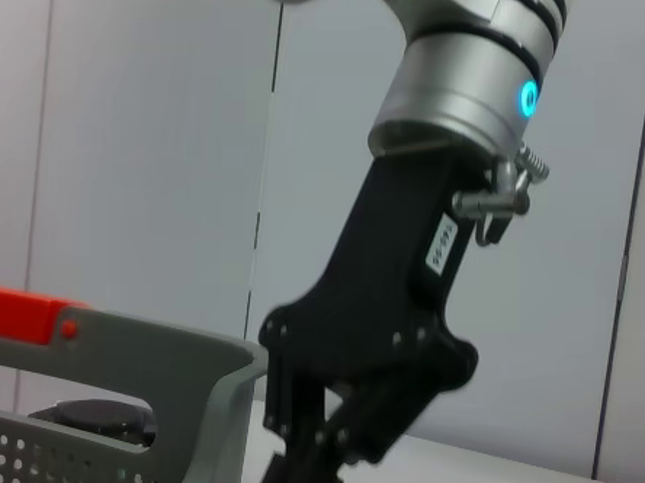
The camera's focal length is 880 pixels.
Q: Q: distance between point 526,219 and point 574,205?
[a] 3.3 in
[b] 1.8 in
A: [b] 1.8 in
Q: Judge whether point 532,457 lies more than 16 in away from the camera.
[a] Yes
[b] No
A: [a] Yes
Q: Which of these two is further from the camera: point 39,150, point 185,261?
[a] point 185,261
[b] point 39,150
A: [a] point 185,261
